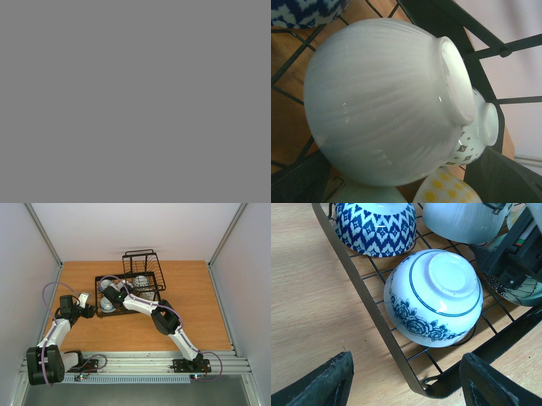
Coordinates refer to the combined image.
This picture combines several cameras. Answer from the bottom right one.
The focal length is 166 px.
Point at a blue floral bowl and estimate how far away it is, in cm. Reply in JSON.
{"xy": [433, 298], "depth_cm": 14.9}
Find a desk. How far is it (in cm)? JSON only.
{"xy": [309, 308], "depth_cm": 19.5}
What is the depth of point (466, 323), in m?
0.16
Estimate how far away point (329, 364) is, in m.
0.07
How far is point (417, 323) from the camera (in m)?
0.16
